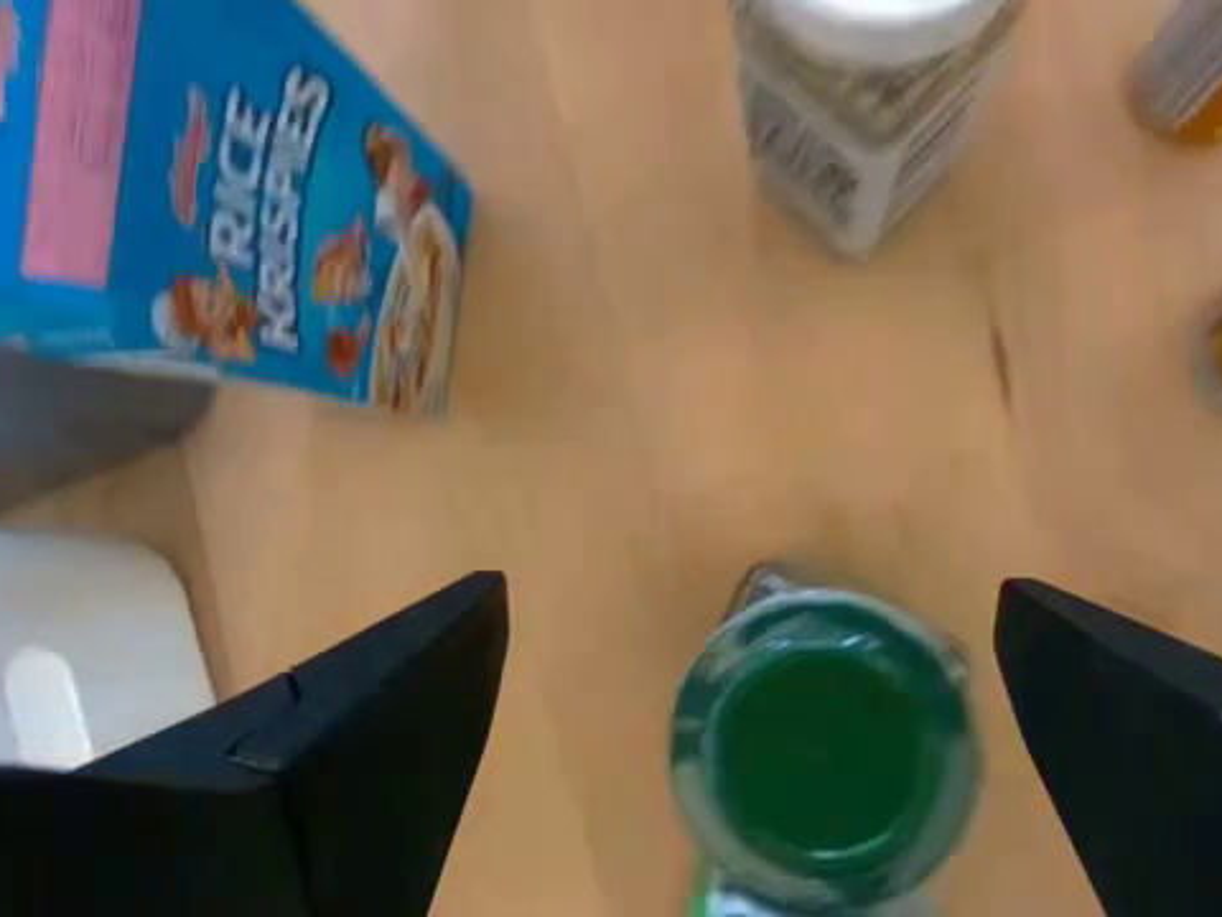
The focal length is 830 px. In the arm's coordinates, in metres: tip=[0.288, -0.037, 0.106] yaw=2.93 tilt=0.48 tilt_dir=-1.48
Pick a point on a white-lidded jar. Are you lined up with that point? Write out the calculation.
White-lidded jar: at (856, 105)
Where the gripper would land: (776, 582)
Error right in the picture ≈ 0.018 m
Error up in the picture ≈ 0.087 m
Picture right, in the arm's axes = (cos(yaw), sin(yaw)) = (cos(2.93), sin(2.93)) = (-0.978, 0.210)
Picture up, in the arm's axes = (-sin(yaw), cos(yaw)) = (-0.210, -0.978)
Move = error right * picture right + error up * picture up = 0.018 * (-0.978, 0.210) + 0.087 * (-0.210, -0.978) = (-0.036, -0.081) m
Target = tip + move = (0.288, -0.037) + (-0.036, -0.081) = (0.252, -0.118) m
Distance to move = sqrt((-0.036)^2 + (-0.081)^2) = 0.089 m
Lined up (within 0.02 m)? 0.089 >= 0.02, so no
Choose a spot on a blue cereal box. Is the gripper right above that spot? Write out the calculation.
Blue cereal box: at (184, 189)
Where the gripper would land: (776, 582)
Error right in the picture ≈ -0.092 m
Error up in the picture ≈ 0.067 m
Picture right, in the arm's axes = (cos(yaw), sin(yaw)) = (cos(2.93), sin(2.93)) = (-0.978, 0.210)
Picture up, in the arm's axes = (-sin(yaw), cos(yaw)) = (-0.210, -0.978)
Move = error right * picture right + error up * picture up = -0.092 * (-0.978, 0.210) + 0.067 * (-0.210, -0.978) = (0.076, -0.085) m
Target = tip + move = (0.288, -0.037) + (0.076, -0.085) = (0.364, -0.122) m
Distance to move = sqrt(0.076^2 + (-0.085)^2) = 0.114 m
Lined up (within 0.02 m)? 0.114 >= 0.02, so no
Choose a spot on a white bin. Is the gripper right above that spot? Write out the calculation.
White bin: at (3, 673)
Where the gripper would land: (776, 582)
Error right in the picture ≈ -0.167 m
Error up in the picture ≈ -0.018 m
Picture right, in the arm's axes = (cos(yaw), sin(yaw)) = (cos(2.93), sin(2.93)) = (-0.978, 0.210)
Picture up, in the arm's axes = (-sin(yaw), cos(yaw)) = (-0.210, -0.978)
Move = error right * picture right + error up * picture up = -0.167 * (-0.978, 0.210) + (-0.018) * (-0.210, -0.978) = (0.167, -0.017) m
Target = tip + move = (0.288, -0.037) + (0.167, -0.017) = (0.455, -0.054) m
Distance to move = sqrt(0.167^2 + (-0.017)^2) = 0.168 m
Lined up (within 0.02 m)? 0.168 >= 0.02, so no
